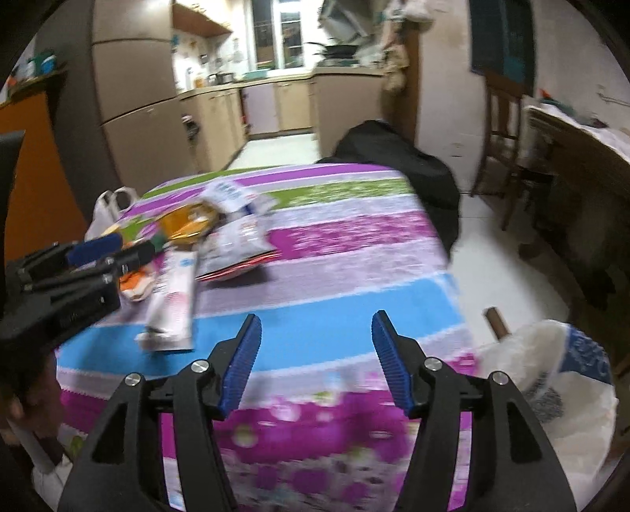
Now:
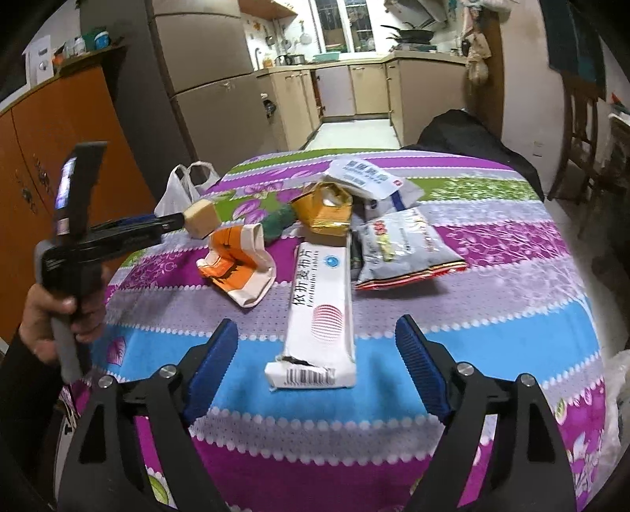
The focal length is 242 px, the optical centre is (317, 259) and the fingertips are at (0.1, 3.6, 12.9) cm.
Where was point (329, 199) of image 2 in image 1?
[204, 216]
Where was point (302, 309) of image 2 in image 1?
[158, 296]
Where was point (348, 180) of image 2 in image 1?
[211, 200]
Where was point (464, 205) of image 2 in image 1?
[319, 207]
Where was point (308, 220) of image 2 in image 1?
[167, 233]
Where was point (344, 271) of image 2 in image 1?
[192, 269]
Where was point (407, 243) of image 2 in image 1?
[230, 242]
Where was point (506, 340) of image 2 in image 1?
[327, 315]
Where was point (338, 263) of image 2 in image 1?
[189, 263]
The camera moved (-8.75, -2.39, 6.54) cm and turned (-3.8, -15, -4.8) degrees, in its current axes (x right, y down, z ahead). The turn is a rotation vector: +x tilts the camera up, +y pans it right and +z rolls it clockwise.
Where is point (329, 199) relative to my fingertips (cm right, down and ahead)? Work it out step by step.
Match in image 1: (204, 216)
Lens distortion: too large to triangulate
Estimated depth ≈ 24.3 cm
Right of the camera = (x - centre x) × depth / focal length = (329 - 317) × 24.3 / 242 = 1.2 cm
Down from the camera = (y - centre y) × depth / focal length = (199 - 259) × 24.3 / 242 = -6.0 cm
From the fingertips = (right, down, depth) - fingertips = (1.2, -6.0, 24.3) - (0.1, 3.6, 12.9) = (1.1, -9.6, 11.4) cm
Between the fingers? no
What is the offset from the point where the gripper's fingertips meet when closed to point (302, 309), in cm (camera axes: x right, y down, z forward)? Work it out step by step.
Match in image 1: (158, 296)
Lens distortion: too large to triangulate
Estimated depth ≈ 16.3 cm
Right of the camera = (x - centre x) × depth / focal length = (302 - 317) × 16.3 / 242 = -1.0 cm
Down from the camera = (y - centre y) × depth / focal length = (309 - 259) × 16.3 / 242 = 3.4 cm
From the fingertips = (right, down, depth) - fingertips = (-1.0, 3.4, 16.3) - (0.1, 3.6, 12.9) = (-1.1, -0.2, 3.4) cm
Between the fingers? no
